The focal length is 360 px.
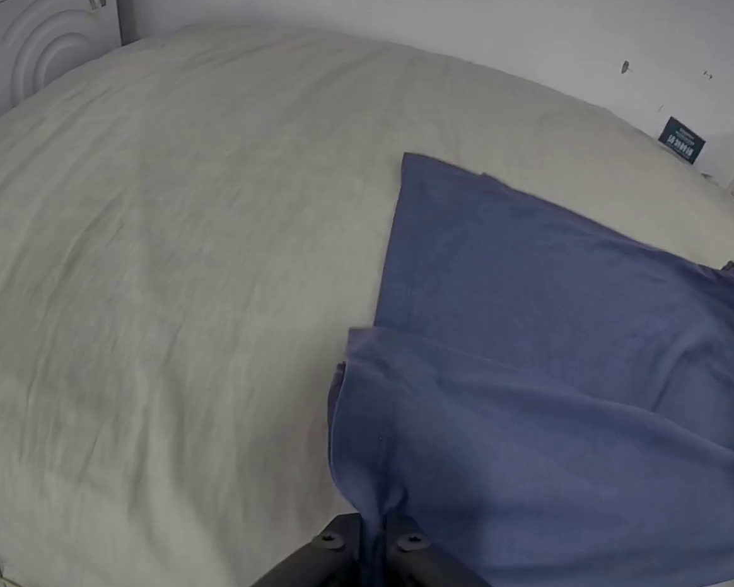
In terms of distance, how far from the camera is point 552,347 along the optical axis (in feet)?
0.685

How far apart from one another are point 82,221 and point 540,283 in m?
0.367

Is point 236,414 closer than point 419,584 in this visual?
No

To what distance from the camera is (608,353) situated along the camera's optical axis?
0.694 feet

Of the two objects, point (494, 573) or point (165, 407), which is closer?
point (494, 573)

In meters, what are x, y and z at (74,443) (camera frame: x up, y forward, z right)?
(-0.069, 0.134, -0.154)

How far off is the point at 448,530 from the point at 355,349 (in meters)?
0.105

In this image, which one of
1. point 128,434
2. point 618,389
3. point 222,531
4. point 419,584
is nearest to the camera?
point 419,584

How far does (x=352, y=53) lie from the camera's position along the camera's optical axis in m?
0.649

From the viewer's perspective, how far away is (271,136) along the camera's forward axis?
1.107 feet

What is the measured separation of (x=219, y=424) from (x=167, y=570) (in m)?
0.075

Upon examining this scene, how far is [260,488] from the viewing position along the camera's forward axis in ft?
0.456

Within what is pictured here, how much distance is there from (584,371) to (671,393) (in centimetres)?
8.7

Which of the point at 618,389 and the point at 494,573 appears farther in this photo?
the point at 618,389

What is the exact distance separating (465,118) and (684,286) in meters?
0.339

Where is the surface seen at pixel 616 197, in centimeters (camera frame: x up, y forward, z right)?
(14.6, 40.2, 33.1)

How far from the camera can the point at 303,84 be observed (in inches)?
17.92

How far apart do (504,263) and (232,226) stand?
19.7 cm

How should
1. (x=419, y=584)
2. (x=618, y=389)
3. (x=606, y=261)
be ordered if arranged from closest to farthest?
(x=419, y=584) < (x=618, y=389) < (x=606, y=261)

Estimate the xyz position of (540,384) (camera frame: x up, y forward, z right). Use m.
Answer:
(-0.049, 0.182, 0.098)

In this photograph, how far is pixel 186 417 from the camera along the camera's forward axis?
15.5cm

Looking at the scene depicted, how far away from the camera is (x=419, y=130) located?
388 mm

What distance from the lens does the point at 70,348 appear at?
0.167m
